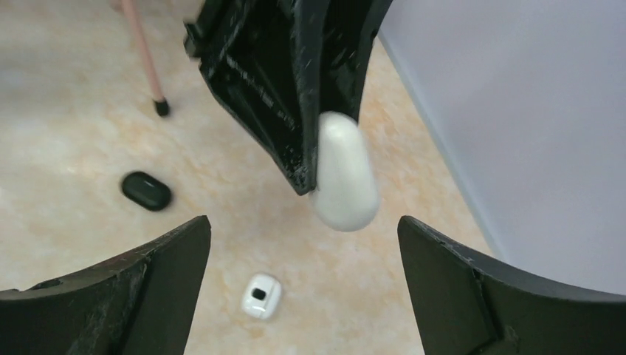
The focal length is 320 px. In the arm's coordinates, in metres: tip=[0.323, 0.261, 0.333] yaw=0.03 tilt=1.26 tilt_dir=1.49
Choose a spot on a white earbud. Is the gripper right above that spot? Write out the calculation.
White earbud: at (344, 197)
Going straight down, the gripper lands at: (234, 277)
Gap right in the image ≈ 0.020 m
Gap up in the image ≈ 0.015 m
Image right, in the arm's axes = (cos(yaw), sin(yaw)) = (cos(0.03), sin(0.03)) = (1.000, 0.030)
Image up, in the arm's axes = (-sin(yaw), cos(yaw)) = (-0.030, 1.000)
Move = gap right × image right + gap up × image up = 0.020 × (1.000, 0.030) + 0.015 × (-0.030, 1.000) = (0.020, 0.016) m
Target = tip + move = (0.323, 0.261) + (0.020, 0.016) = (0.343, 0.277) m
Distance to move = √(0.020² + 0.016²) = 0.026 m
Lined up (within 0.02 m)? 0.026 ≥ 0.02, so no
